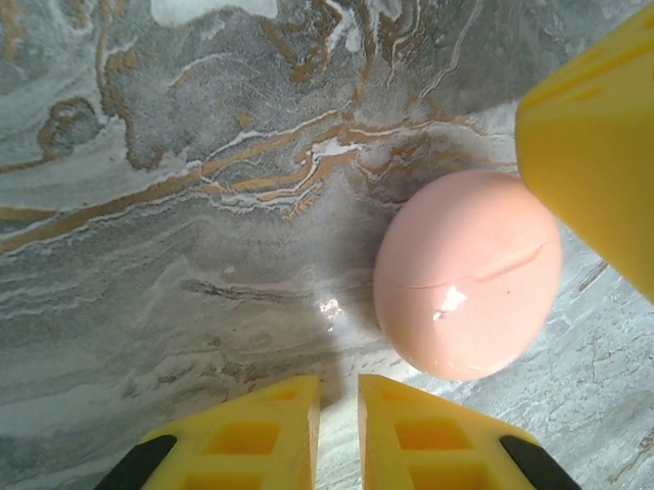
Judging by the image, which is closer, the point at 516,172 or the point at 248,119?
the point at 248,119

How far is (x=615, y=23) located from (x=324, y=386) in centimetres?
13.4

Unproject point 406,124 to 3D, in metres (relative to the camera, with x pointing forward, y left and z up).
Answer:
(0.091, -0.017, 0.028)

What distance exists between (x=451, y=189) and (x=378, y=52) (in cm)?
3.3

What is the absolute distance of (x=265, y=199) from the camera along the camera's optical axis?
0.079m

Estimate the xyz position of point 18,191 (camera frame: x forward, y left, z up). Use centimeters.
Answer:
(6.0, 4.7, 0.8)

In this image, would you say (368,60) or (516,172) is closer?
(368,60)

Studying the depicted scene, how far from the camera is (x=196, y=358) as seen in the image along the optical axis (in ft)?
0.258

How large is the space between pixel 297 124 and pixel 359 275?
36 mm

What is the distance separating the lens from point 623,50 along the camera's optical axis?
0.219 ft

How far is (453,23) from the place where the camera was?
0.299 feet

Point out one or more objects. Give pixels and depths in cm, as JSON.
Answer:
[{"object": "pink charging case", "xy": [469, 277], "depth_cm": 8.3}]

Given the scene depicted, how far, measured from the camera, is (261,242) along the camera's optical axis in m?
0.080

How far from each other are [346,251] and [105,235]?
48mm

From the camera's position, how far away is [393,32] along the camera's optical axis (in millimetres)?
84

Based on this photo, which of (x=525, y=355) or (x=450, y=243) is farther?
(x=525, y=355)

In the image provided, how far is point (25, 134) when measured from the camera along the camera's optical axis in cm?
5.9

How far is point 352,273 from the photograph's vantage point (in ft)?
0.301
